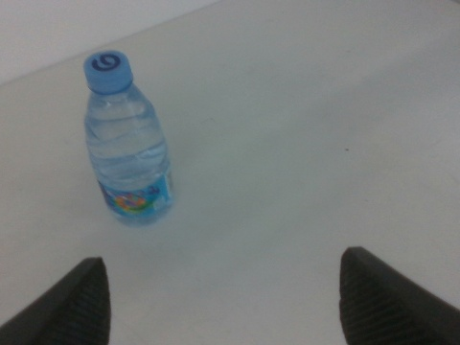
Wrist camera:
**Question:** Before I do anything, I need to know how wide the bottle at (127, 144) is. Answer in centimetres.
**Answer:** That'd be about 6.0 centimetres.

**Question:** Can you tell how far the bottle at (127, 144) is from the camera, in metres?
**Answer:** It's roughly 0.337 metres from the lens.

